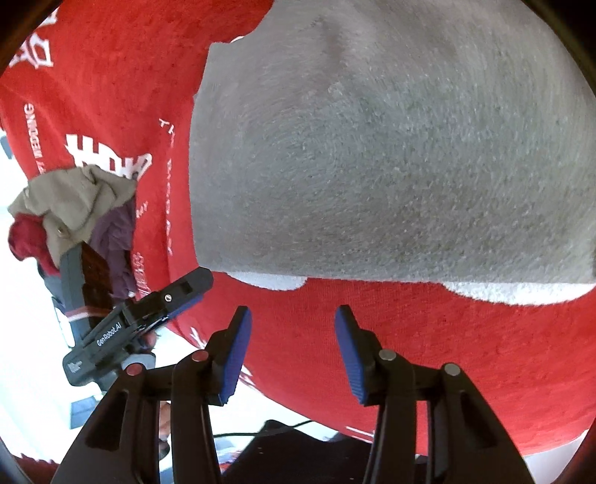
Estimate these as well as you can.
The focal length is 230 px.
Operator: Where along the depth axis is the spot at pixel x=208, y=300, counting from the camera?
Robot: 26.7 cm
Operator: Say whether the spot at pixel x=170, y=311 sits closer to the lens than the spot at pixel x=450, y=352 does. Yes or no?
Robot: no
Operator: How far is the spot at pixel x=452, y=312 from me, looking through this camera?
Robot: 9.2 cm
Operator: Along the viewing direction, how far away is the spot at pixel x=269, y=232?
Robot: 15.9 cm
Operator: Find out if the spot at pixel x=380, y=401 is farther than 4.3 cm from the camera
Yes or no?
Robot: yes
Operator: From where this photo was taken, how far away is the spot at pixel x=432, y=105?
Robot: 7.9 cm
